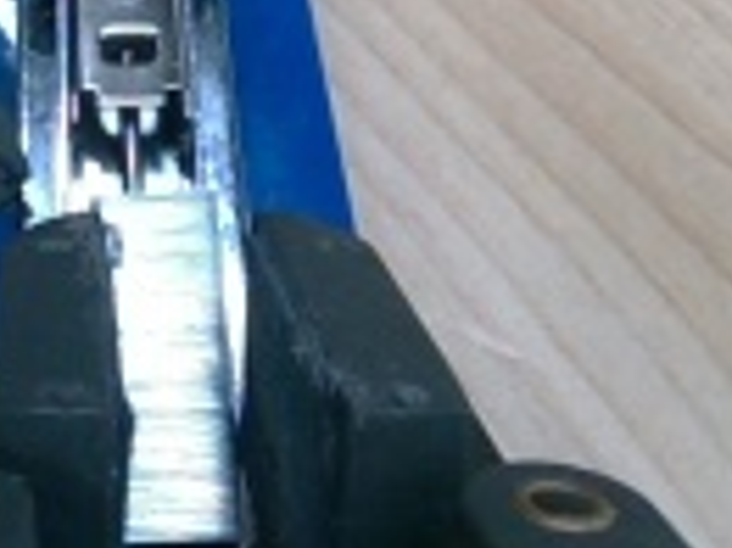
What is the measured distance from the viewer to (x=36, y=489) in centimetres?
7.3

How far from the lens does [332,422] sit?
0.08 m

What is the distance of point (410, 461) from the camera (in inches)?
3.01

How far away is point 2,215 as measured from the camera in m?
0.12

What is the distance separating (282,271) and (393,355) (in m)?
0.01

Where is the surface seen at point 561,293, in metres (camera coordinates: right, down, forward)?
(0.023, 0.002, 0.163)

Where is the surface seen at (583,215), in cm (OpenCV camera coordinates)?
(2.7, -0.8, 16.8)

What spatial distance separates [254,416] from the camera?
0.10m

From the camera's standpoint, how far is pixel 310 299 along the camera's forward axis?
8.7 cm

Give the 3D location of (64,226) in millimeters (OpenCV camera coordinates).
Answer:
(-24, -4, 94)

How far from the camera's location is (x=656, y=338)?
163mm

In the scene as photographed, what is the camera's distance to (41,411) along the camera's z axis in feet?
0.24

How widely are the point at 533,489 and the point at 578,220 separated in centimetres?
9.6

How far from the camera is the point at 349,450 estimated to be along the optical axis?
2.97 inches
